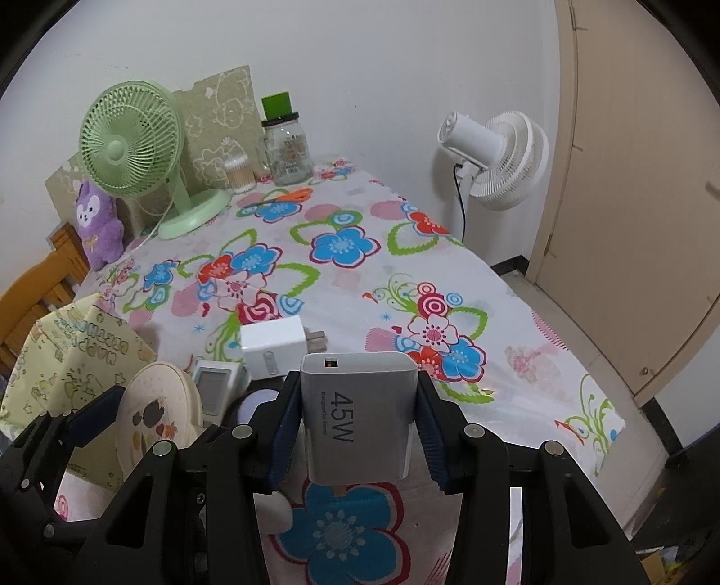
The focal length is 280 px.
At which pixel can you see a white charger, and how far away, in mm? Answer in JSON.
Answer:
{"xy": [275, 344], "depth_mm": 178}

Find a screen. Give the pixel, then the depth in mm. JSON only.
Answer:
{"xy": [216, 387], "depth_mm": 183}

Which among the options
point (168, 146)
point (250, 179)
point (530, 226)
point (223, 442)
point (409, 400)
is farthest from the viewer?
point (530, 226)

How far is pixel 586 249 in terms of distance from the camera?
81.6 cm

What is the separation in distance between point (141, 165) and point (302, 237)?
0.976 ft

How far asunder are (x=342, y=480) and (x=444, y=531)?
0.08m

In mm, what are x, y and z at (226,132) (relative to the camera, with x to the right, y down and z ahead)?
(-291, -387, 470)

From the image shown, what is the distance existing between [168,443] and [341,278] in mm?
226

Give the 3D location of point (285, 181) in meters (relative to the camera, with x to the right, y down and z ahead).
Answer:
(-0.137, -0.242, 0.478)

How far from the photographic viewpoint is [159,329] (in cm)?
26.0

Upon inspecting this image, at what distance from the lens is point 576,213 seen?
79.7cm

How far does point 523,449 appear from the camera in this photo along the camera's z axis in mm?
68

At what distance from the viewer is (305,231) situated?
349mm

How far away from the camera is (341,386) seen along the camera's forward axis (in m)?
0.10

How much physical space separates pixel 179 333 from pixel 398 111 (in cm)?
68.6

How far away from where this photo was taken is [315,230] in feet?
1.14

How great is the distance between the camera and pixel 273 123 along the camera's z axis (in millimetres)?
395

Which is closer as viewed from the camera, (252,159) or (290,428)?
(290,428)

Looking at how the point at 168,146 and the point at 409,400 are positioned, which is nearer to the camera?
the point at 409,400
